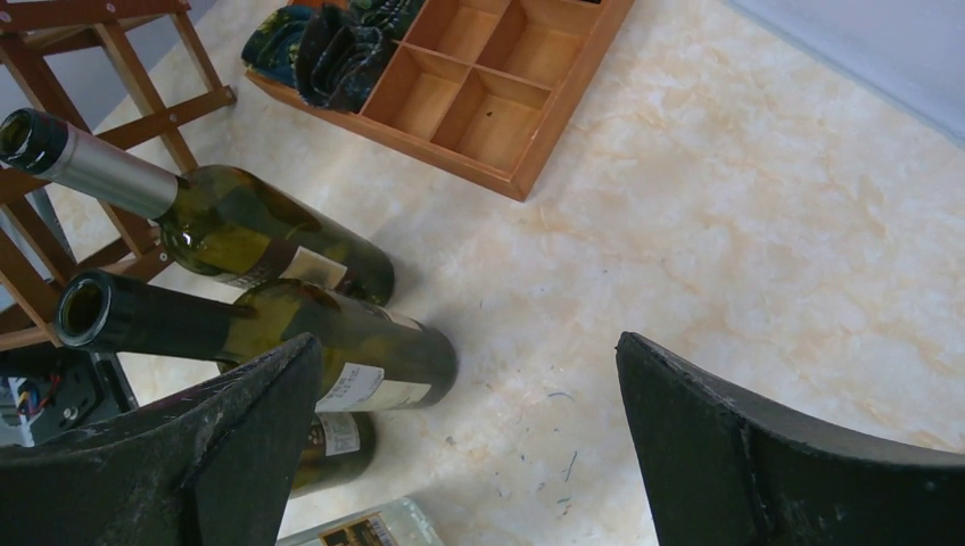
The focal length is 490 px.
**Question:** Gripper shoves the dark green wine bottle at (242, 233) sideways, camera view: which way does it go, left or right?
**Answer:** left

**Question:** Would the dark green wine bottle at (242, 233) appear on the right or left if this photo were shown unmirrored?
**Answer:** left

